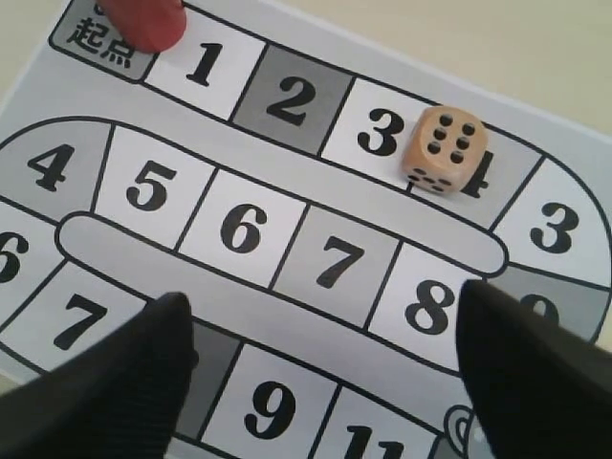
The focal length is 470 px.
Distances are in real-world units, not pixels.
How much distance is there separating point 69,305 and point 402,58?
0.638 feet

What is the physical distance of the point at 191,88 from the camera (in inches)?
9.14

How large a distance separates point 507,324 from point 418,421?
131 mm

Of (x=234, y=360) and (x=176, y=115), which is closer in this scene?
(x=234, y=360)

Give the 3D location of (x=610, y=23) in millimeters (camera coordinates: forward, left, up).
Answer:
(235, -152, 93)

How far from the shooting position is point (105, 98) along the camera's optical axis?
9.13 inches

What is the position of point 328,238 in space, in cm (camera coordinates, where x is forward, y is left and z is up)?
(21.8, -1.1, -1.3)

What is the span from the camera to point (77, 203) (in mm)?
222

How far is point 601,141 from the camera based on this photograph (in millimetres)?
224

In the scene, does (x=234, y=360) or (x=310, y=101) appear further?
(x=310, y=101)

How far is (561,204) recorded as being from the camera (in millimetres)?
219

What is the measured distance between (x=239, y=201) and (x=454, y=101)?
11.4cm

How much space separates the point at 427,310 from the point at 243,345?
84 millimetres

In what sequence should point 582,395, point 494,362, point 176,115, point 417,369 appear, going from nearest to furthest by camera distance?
point 582,395 → point 494,362 → point 417,369 → point 176,115

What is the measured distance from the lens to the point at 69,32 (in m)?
0.238

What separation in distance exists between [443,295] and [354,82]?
0.360 feet

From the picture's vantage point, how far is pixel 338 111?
0.229 meters

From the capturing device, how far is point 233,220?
22.0 centimetres

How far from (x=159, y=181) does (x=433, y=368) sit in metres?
0.151

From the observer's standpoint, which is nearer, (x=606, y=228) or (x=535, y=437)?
(x=535, y=437)

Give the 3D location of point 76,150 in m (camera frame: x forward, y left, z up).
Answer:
(0.227, 0.110, 0.029)

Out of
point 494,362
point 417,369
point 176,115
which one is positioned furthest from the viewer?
point 176,115

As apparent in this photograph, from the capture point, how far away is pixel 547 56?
0.763 ft
